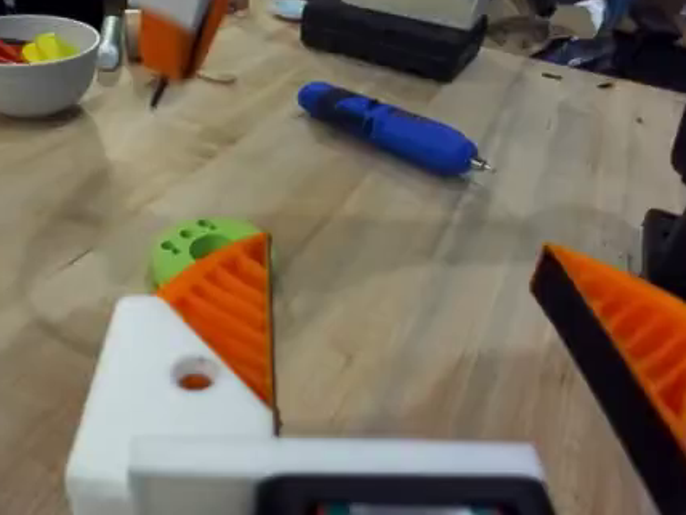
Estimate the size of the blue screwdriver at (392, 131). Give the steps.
Real size ~ 21.6 cm
Edges: (298, 98), (490, 166)
Apparent size = sqrt((490 - 298)**2 + (166 - 98)**2) = 204 px
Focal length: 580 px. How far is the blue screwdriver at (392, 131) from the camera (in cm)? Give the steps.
Distance = focal length * real size / apparent size = 580 * 21.6 / 204 = 61.4 cm
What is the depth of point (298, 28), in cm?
92.9
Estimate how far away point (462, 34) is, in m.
0.767
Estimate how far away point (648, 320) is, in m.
0.164
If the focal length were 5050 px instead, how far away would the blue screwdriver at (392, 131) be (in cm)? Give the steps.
Distance = focal length * real size / apparent size = 5050 * 21.6 / 204 = 534.7 cm
